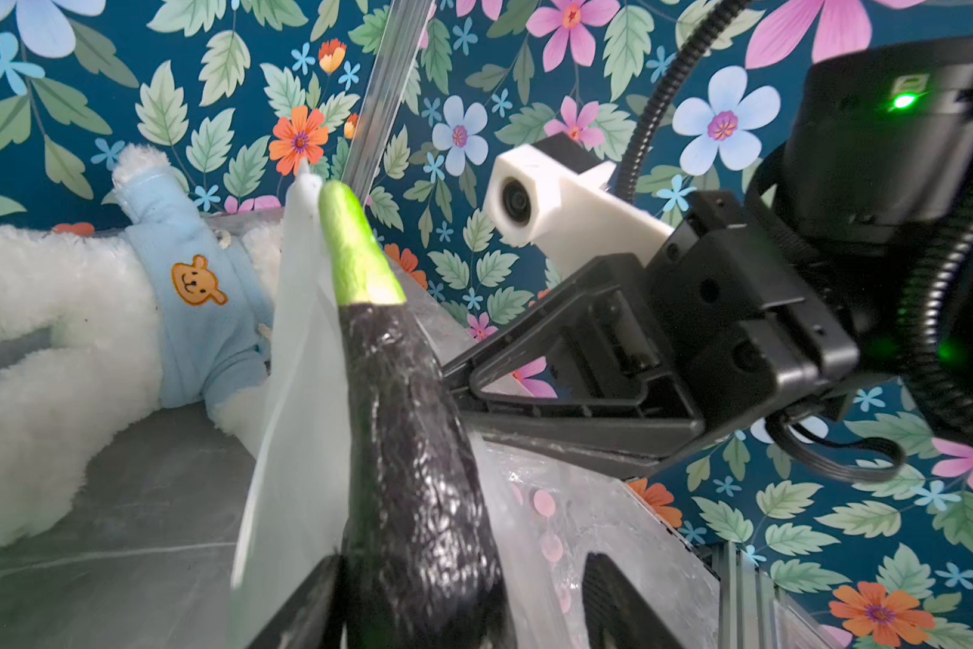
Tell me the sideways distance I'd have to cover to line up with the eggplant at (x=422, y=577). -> For the eggplant at (x=422, y=577): 1 cm to the left.
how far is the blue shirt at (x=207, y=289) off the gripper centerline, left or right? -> Estimate: 19 cm to the left.
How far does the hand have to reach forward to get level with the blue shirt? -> 21 cm.
